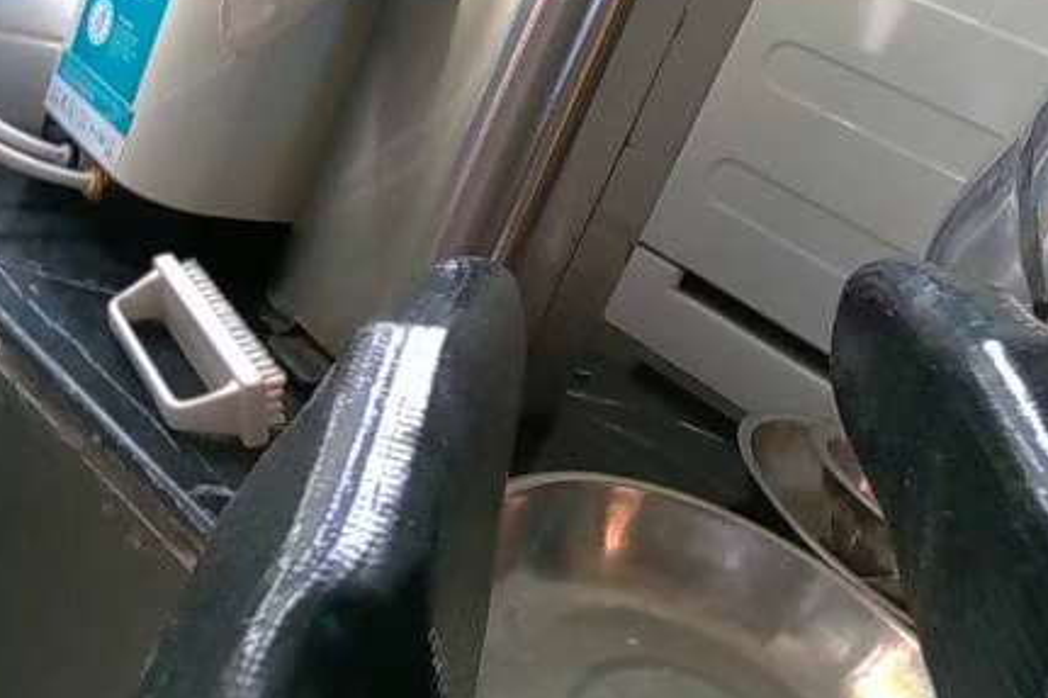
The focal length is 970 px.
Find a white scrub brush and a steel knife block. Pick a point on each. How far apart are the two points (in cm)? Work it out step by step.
White scrub brush: at (207, 346), depth ≈ 30.9 cm
Steel knife block: at (560, 44), depth ≈ 33.4 cm
Difference in the image plane ≈ 15.1 cm
Depth difference = 33.4 − 30.9 = 2.5 cm
Distance = √(difference in the image plane² + depth difference²) = √(15.1² + 2.5²) = 15.3 cm
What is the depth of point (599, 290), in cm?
39.3
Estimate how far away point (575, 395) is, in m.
0.464
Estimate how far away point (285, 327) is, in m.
0.372
